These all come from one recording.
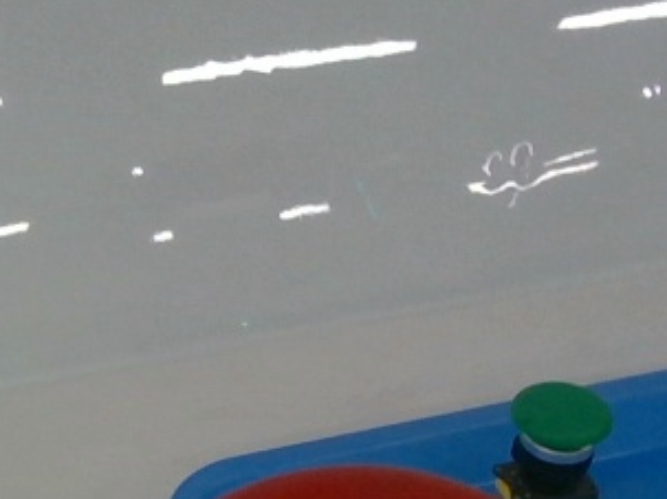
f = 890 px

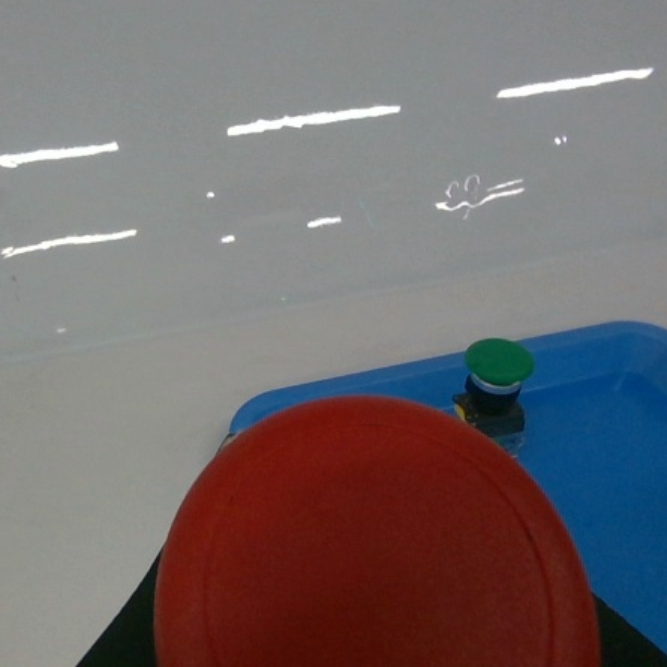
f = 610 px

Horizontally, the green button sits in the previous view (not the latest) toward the right.
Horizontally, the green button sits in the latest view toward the right.
